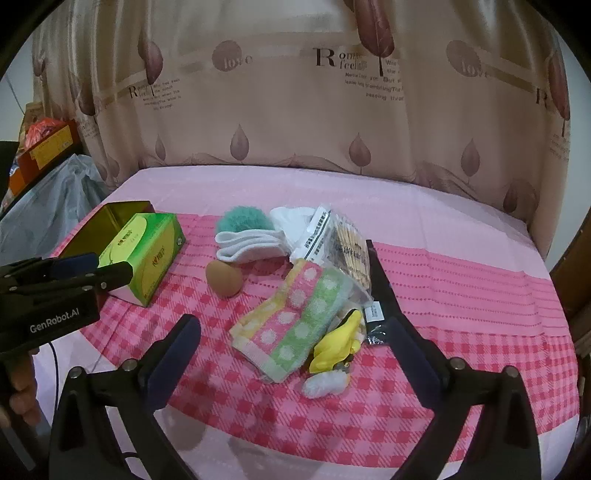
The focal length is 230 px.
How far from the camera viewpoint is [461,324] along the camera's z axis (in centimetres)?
21.9

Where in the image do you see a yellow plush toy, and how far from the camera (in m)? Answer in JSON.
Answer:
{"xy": [338, 345], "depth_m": 0.172}

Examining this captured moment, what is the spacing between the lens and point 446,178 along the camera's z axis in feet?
1.35

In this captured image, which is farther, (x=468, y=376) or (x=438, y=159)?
(x=438, y=159)

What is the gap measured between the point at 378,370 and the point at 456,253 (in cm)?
23.5

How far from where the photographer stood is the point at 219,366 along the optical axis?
205mm

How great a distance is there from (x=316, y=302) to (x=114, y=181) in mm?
813

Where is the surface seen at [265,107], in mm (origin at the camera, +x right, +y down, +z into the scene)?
(-65, -309, 424)

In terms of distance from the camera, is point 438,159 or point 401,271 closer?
point 401,271

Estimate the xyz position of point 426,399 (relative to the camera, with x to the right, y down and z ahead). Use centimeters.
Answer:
(4.9, 5.6, 6.1)

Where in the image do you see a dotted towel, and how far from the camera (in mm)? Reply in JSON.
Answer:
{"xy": [296, 321], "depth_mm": 209}

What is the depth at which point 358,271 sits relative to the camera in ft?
0.80

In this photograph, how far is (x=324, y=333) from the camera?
0.20 metres

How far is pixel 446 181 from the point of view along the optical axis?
413 mm

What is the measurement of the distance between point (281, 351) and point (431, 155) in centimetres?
46.1

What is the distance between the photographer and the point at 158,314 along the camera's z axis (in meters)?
0.25

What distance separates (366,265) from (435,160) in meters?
0.33

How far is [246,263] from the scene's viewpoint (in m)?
0.30

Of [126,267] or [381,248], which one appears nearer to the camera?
[126,267]
